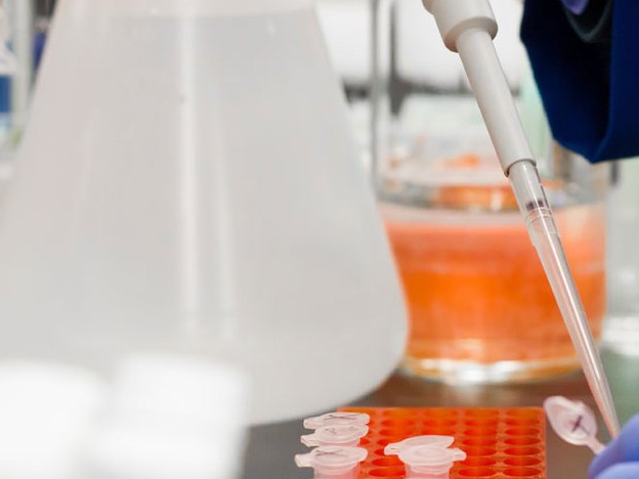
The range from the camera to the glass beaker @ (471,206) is 0.717 m.
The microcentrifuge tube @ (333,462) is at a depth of 0.526 m.
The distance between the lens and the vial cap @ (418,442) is 0.540 m.
